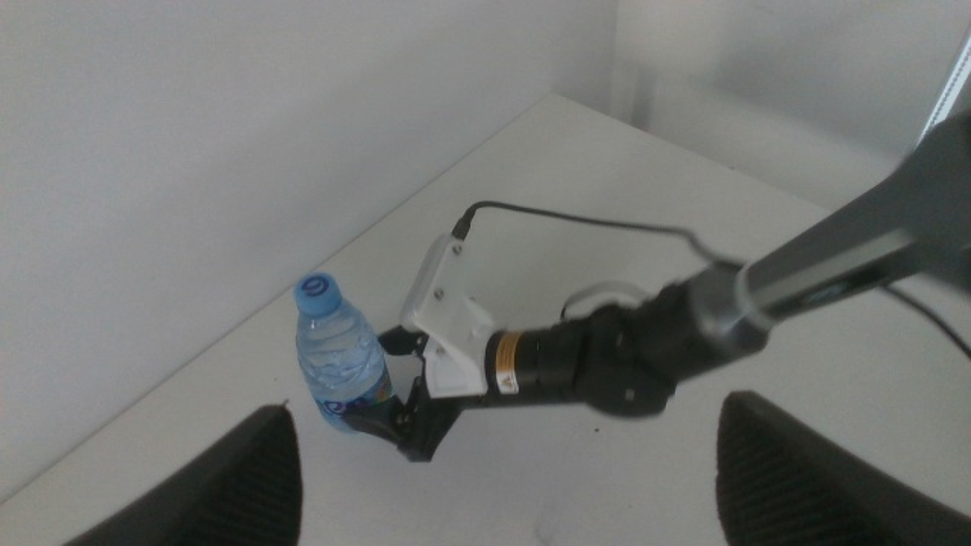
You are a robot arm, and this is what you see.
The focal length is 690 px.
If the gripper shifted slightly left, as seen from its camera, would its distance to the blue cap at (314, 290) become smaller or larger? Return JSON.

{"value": "smaller"}

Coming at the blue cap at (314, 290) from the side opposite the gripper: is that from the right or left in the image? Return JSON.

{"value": "left"}

